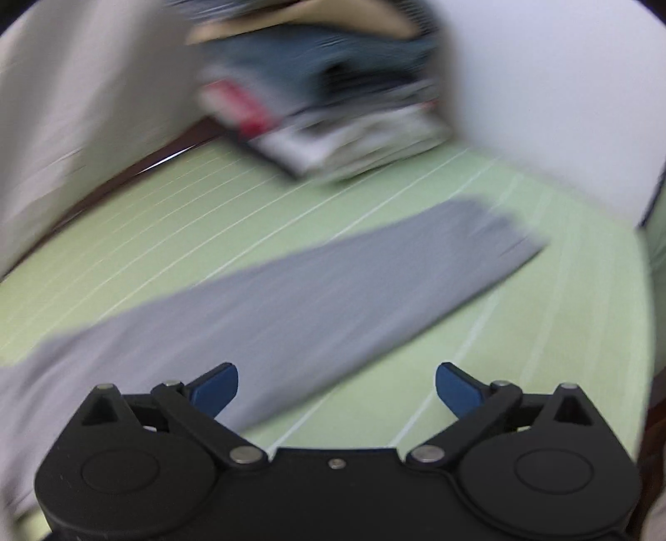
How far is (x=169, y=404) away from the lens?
71 mm

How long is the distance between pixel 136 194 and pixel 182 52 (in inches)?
9.11

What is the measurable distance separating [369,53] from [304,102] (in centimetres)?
9.0

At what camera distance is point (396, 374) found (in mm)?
186

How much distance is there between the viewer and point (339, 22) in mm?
224

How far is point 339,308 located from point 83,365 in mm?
211

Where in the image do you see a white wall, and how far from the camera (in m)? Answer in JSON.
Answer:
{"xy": [562, 83], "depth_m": 0.258}

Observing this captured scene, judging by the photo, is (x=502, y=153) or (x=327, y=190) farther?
(x=502, y=153)

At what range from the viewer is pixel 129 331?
8.04 inches

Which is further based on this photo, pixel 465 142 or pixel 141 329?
pixel 465 142

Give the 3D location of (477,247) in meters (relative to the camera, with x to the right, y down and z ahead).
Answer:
(0.128, -0.038, 0.271)

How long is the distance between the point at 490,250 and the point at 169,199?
1.258 ft

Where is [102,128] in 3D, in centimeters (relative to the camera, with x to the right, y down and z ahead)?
(-33.3, -22.6, 29.7)

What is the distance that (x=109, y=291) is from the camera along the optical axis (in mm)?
237

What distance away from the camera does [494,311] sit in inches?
8.68

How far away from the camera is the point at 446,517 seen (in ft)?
0.13

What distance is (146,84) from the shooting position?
311mm
